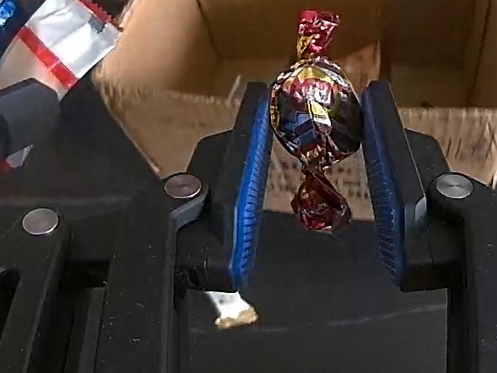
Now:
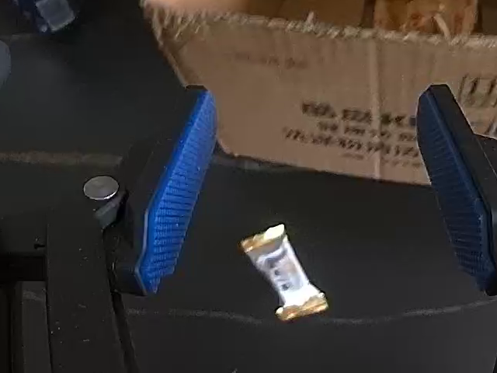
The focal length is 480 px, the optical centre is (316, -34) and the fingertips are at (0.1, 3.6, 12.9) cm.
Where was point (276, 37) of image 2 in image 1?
[189, 107]
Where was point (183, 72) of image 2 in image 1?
[129, 131]
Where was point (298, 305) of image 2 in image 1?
[233, 316]
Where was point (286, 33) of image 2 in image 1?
[194, 103]
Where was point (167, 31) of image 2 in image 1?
[112, 100]
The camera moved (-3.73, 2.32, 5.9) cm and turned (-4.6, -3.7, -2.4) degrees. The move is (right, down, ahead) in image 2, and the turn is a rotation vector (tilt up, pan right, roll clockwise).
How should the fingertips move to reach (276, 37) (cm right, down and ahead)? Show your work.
Match in image 1: (189, 107)
Lens distortion: too large to triangulate
Depth ≈ 18.5 cm
Right of the camera = (x − centre x) × depth / focal length = (276 − 316) × 18.5 / 480 = -1.5 cm
Down from the camera = (y − centre y) × depth / focal length = (37 − (-34)) × 18.5 / 480 = 2.7 cm
From the fingertips = (right, down, depth) − fingertips = (-1.5, 2.7, 18.5) − (0.1, 3.6, 12.9) = (-1.6, -0.9, 5.6) cm
Between the fingers? no
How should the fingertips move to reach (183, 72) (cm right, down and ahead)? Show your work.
Match in image 1: (129, 131)
Lens distortion: too large to triangulate
Depth ≈ 22.6 cm
Right of the camera ≈ -6.5 cm
Down from the camera ≈ 5.2 cm
From the fingertips = (right, down, depth) − fingertips = (-6.5, 5.2, 22.6) − (0.1, 3.6, 12.9) = (-6.6, 1.6, 9.7) cm
Between the fingers? no
